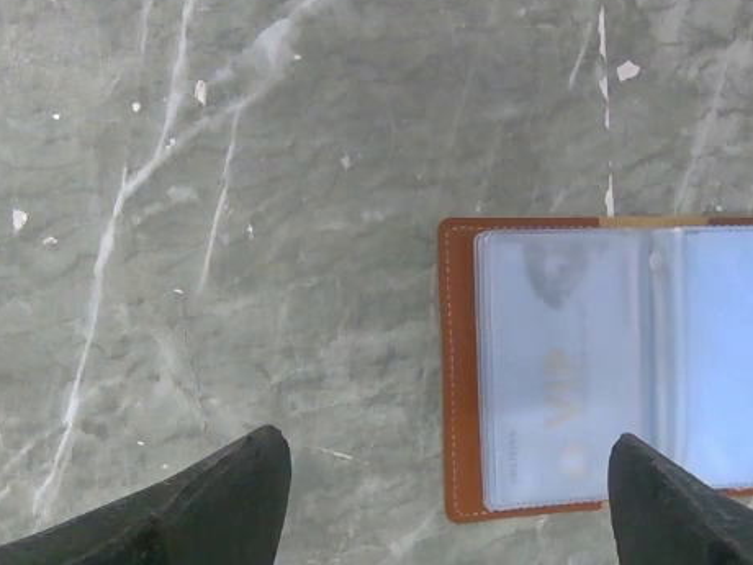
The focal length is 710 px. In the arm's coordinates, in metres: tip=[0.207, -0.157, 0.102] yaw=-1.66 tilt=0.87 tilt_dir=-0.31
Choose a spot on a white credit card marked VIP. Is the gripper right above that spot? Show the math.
White credit card marked VIP: pixel (557, 277)
Where the gripper would land: (388, 398)
Gap right in the image: about 0.054 m
Gap up in the image: about 0.042 m
Image right, in the arm's axes = (cos(yaw), sin(yaw)) = (cos(-1.66), sin(-1.66)) = (-0.089, -0.996)
Image up, in the arm's axes = (-sin(yaw), cos(yaw)) = (0.996, -0.089)
Move = gap right * image right + gap up * image up = 0.054 * (-0.089, -0.996) + 0.042 * (0.996, -0.089) = (0.037, -0.058) m
New position = tip + move = (0.207, -0.157) + (0.037, -0.058) = (0.244, -0.215) m
Distance to move = sqrt(0.037^2 + (-0.058)^2) = 0.069 m
Lined up (within 0.02 m)? 0.069 >= 0.02, so no
